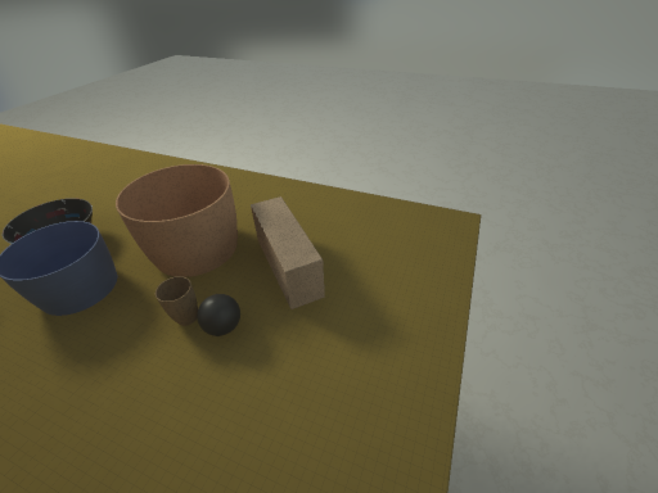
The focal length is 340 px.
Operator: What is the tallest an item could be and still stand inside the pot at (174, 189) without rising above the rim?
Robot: 12 cm
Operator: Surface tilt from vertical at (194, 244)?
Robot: 4°
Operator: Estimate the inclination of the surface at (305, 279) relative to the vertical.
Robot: 0°
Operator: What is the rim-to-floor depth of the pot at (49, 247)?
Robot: 8 cm
